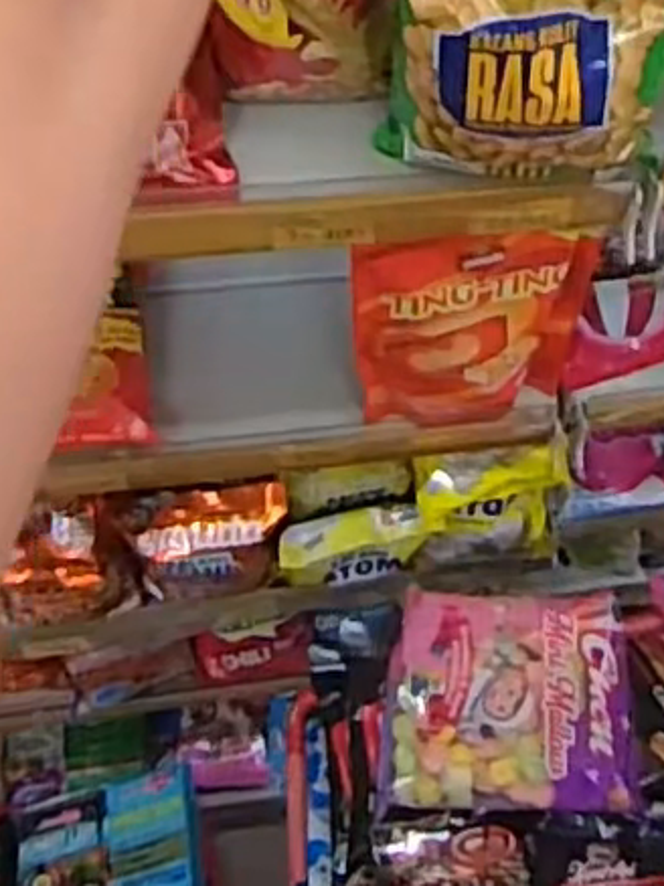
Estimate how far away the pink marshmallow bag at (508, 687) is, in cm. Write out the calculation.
Opposite edges: (386, 700), (627, 700)
Real span ≈ 15.3 cm
Span in pixels = 627 − 386 = 241 px
Focal length ≈ 1190 px
Depth = focal length × real span ÷ span in pixels = 1190 × 15.3 ÷ 241 = 75.5 cm
